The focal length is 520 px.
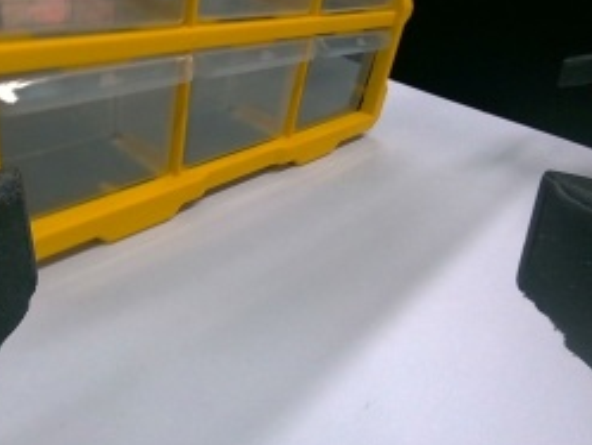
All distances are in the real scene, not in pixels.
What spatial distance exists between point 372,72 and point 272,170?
0.15 meters

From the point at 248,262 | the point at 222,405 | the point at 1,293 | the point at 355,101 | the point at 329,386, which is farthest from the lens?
the point at 355,101

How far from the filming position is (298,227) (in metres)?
0.36

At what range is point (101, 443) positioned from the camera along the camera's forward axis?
198 mm

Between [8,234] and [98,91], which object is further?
[98,91]

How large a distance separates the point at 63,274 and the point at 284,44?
21.0cm

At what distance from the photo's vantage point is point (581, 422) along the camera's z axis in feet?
0.88

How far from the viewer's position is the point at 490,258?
1.256 ft

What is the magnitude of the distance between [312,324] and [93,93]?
165mm

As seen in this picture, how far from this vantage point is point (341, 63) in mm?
447

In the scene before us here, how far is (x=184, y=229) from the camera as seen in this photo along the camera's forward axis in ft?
1.10

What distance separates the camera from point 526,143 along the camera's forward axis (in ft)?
2.03

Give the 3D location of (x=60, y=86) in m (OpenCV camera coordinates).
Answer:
(-0.110, -0.063, 0.228)

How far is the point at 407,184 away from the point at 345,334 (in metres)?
0.21

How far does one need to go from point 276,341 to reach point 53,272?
0.13 metres

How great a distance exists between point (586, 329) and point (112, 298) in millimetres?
232

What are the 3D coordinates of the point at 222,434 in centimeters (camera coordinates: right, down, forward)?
(-3.1, 8.8, 21.4)

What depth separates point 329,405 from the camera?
240mm

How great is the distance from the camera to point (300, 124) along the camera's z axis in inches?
17.38

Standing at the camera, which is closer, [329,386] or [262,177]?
[329,386]

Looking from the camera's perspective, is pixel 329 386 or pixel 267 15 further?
pixel 267 15

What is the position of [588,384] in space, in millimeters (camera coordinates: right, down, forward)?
(153, 85, 292)

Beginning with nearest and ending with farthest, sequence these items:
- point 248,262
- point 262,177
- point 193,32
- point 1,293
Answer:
point 1,293
point 193,32
point 248,262
point 262,177
